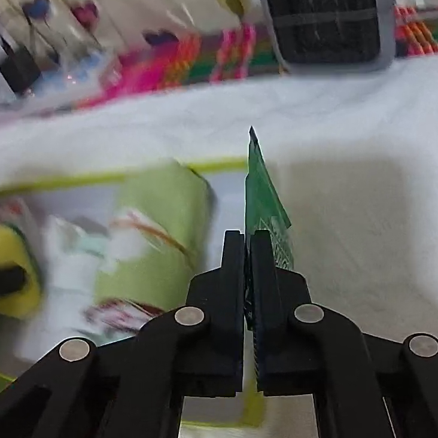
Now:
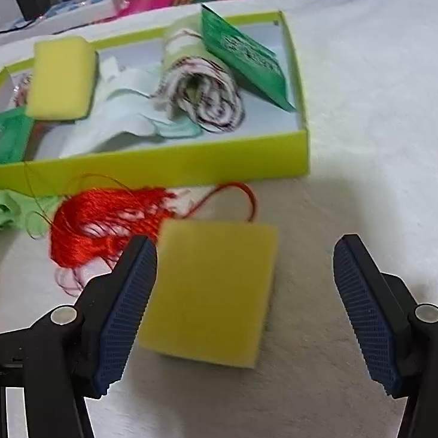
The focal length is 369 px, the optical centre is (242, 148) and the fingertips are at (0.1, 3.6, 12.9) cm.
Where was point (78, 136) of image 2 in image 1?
[29, 337]
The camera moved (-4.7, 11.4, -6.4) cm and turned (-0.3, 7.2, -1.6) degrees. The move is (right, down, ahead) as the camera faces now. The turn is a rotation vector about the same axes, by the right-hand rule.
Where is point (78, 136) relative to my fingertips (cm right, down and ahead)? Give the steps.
Same point in image 1: (29, 337)
Lens distortion: too large to triangulate
Depth ≈ 22.4 cm
Right of the camera ≈ -10.7 cm
Down from the camera ≈ -0.8 cm
Offset = (right, down, depth) - fingertips = (-10.7, -0.8, 22.4) - (0.1, 3.6, 12.9) = (-10.8, -4.4, 9.5) cm
Would the fingertips close on that exact spot? no
